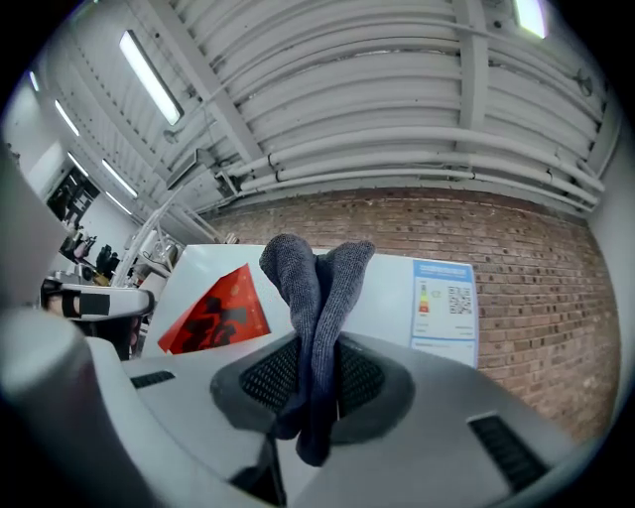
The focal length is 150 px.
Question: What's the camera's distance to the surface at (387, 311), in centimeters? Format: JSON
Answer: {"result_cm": 11.8}

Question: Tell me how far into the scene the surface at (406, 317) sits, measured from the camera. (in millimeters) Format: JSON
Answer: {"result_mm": 111}

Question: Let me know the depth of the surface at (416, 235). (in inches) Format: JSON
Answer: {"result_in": 30.5}

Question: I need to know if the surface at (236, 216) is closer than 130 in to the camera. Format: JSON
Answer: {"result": true}

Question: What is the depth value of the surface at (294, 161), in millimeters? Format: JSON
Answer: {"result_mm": 1157}

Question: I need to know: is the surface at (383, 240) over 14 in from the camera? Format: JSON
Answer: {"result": true}

